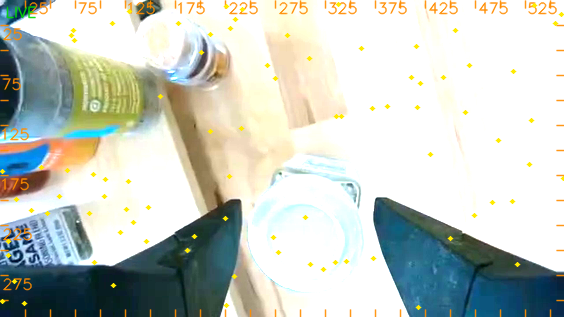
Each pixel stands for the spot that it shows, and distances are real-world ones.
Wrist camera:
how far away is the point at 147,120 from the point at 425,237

16 cm

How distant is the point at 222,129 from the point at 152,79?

6 cm

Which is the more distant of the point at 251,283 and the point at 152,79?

The point at 251,283

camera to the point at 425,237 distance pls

7 cm

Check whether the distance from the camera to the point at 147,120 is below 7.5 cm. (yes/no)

No

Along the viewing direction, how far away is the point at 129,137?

19 cm

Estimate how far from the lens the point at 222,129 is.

22 cm

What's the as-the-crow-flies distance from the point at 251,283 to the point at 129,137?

15 cm

